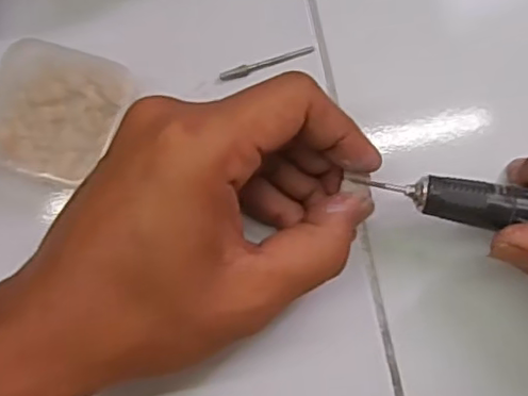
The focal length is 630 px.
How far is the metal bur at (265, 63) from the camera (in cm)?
28.6
